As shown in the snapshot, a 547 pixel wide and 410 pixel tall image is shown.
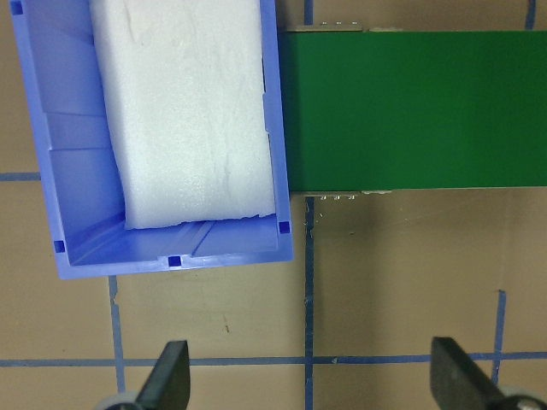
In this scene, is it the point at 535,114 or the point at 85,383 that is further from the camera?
the point at 85,383

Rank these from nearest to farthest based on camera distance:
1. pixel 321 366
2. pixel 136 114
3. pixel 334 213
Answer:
pixel 136 114
pixel 334 213
pixel 321 366

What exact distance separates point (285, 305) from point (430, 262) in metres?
0.182

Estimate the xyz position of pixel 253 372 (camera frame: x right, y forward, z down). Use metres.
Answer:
(-0.028, 0.501, 0.211)

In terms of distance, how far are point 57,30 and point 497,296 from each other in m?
0.551

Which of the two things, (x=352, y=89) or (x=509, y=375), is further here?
(x=509, y=375)

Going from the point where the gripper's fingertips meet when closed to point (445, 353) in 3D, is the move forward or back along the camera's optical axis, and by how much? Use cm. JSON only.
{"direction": "back", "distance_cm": 2.9}

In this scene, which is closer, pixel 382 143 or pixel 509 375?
pixel 382 143

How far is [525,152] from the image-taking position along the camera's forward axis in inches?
15.16

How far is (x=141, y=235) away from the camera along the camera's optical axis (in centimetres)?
41.6

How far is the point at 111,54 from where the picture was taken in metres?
0.401

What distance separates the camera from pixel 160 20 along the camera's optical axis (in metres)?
0.397

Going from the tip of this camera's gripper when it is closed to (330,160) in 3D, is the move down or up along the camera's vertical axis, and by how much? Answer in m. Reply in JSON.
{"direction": "up", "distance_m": 0.102}

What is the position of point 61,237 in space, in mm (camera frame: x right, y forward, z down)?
(-177, 327, 25)

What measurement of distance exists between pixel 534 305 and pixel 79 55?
22.98 inches

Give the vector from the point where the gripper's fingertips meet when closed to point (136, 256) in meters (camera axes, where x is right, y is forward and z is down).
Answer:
(-0.134, 0.186, -0.014)

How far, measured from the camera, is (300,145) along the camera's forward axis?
14.99 inches

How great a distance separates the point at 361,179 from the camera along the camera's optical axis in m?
0.386

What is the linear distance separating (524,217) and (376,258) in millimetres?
181

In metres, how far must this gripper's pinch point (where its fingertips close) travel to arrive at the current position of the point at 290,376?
0.377

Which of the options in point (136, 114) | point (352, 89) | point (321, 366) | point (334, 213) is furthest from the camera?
point (321, 366)

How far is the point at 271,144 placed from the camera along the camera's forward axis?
316 millimetres

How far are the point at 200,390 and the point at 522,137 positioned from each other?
0.467 meters

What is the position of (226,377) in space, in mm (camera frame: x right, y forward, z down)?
(-63, 502, 217)

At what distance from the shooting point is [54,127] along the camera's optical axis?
32.5cm

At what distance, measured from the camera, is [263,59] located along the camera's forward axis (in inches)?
12.01

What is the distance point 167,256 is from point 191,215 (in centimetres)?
10.5
